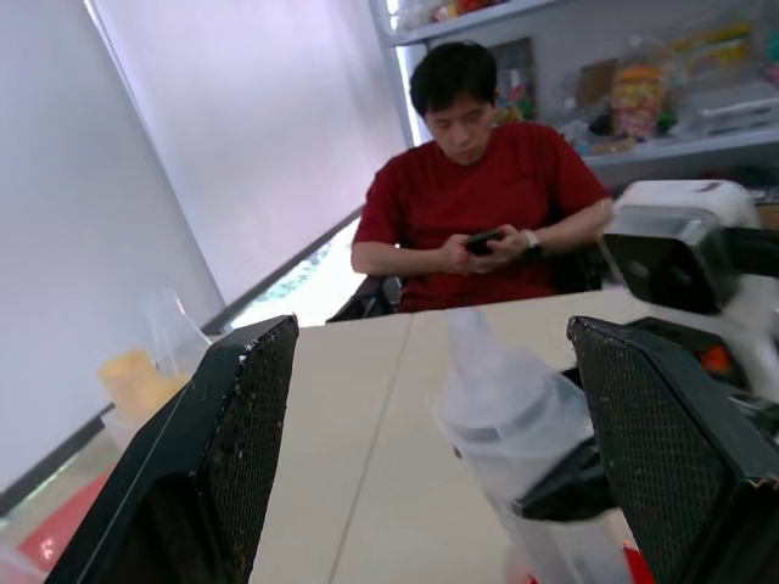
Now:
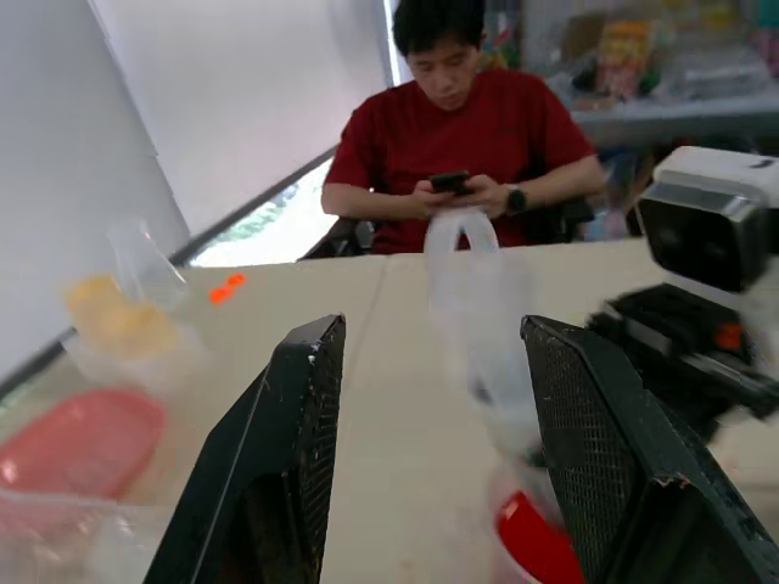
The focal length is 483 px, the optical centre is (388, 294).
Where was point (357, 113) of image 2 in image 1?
[380, 174]
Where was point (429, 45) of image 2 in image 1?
[445, 104]
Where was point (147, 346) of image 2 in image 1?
hidden
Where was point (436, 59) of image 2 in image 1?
[453, 116]
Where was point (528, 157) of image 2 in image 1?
[548, 205]
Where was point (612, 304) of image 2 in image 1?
moved
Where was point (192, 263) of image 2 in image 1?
[228, 329]
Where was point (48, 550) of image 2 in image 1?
out of view
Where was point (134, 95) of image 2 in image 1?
[169, 175]
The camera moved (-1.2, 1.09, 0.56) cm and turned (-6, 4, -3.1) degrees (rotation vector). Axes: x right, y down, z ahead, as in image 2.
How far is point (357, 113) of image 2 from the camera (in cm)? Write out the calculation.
Match in image 1: (380, 174)
Lens distortion: small
Corrected for the turn = (380, 174) rotated by (6, -4, 3.1) degrees = (354, 117)
Disparity in y = 117 - 113 = 4 px, too small to triangulate
Depth by eye ≈ 117.2 cm
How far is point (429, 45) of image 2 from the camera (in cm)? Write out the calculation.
Match in image 1: (445, 104)
Lens distortion: small
Corrected for the turn = (445, 104) rotated by (6, -4, 3.1) degrees = (425, 47)
Disparity in x = 425 - 429 = -4 px, too small to triangulate
Depth by eye ≈ 97.1 cm
